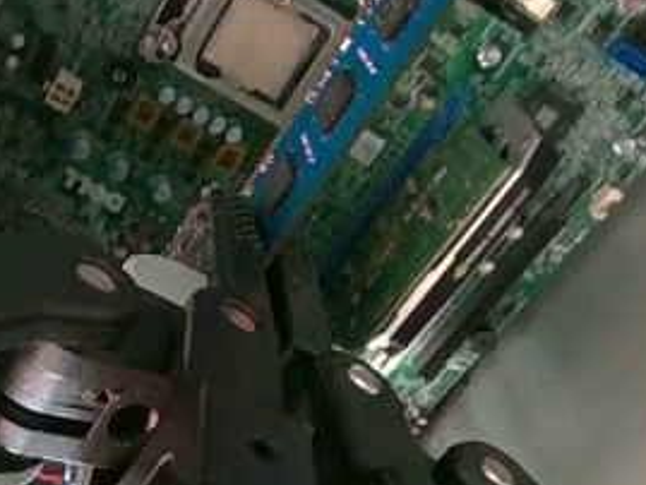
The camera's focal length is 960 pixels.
In three-dimensional space, how far apart are the ram at x=397, y=6 and the motherboard at x=92, y=92 in inches? -> 8.5 inches
Guess how far the motherboard at x=92, y=92 is from the lens. [inches] -> 14.0 inches
What distance is the surface at x=428, y=430 from the camera at in inches? -> 17.2 inches
The surface at x=258, y=56 — depth in inches? -> 13.9 inches
Range to the ram at x=397, y=6 in inches? -> 6.5 inches
Report the depth value at the surface at x=294, y=354. [inches] -> 5.2 inches
